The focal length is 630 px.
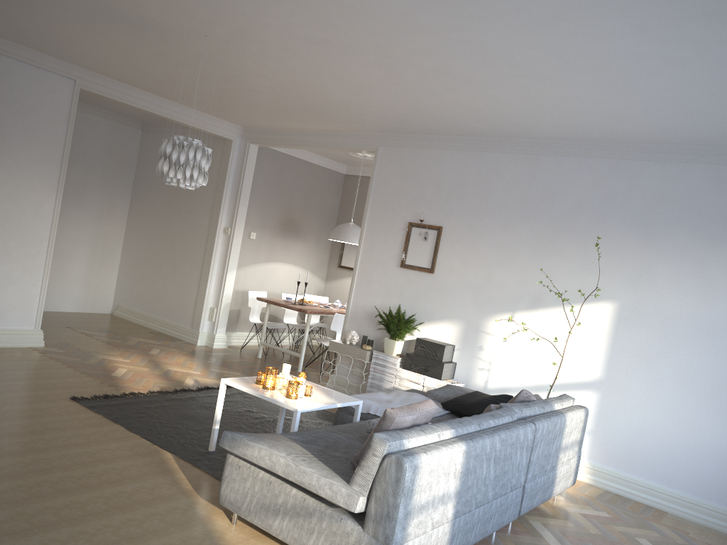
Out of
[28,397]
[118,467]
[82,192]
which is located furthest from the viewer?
[82,192]

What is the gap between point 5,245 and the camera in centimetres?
592

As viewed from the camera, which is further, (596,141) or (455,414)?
(596,141)

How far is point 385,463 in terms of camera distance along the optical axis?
105 inches

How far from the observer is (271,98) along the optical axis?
5.93 meters

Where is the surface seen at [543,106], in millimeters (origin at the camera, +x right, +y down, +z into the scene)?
(1293, -1267, 4522)

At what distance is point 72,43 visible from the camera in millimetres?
5248

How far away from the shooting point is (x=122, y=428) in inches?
173

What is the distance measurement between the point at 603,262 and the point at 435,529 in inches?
123

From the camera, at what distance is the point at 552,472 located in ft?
13.8

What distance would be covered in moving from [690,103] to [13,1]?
4572mm

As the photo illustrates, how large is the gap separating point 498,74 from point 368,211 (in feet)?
9.36

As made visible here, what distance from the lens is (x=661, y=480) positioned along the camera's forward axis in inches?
191

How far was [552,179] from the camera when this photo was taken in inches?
218

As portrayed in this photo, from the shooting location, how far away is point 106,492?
3.36m

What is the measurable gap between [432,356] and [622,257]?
1.88 metres

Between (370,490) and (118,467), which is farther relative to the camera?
(118,467)

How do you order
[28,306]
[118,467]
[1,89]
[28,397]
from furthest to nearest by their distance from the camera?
[28,306] > [1,89] > [28,397] > [118,467]

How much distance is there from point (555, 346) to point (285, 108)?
343cm

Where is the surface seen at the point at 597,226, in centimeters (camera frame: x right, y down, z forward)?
(196, -47, 529)

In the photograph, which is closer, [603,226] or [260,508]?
[260,508]

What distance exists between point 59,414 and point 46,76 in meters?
3.36

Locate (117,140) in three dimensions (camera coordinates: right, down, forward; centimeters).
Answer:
(-342, -197, 875)
